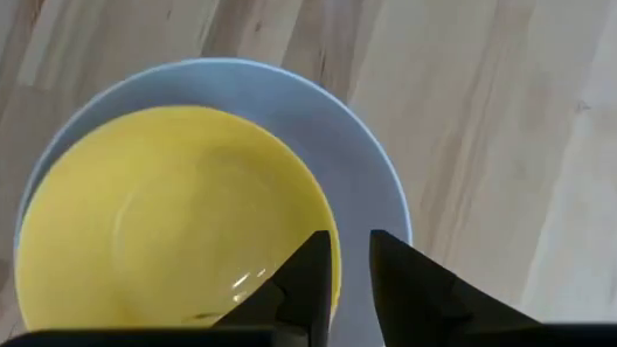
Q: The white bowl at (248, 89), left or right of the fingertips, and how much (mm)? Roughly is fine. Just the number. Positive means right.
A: -41
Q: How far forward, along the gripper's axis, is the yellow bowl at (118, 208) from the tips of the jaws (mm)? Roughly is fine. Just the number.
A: 50
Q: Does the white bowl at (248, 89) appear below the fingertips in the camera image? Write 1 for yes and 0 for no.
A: 0
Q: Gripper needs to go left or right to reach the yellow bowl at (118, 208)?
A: left
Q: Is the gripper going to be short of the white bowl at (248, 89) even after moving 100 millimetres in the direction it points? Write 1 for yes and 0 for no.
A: 0
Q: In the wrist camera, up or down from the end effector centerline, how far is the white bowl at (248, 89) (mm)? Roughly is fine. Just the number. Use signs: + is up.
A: +34
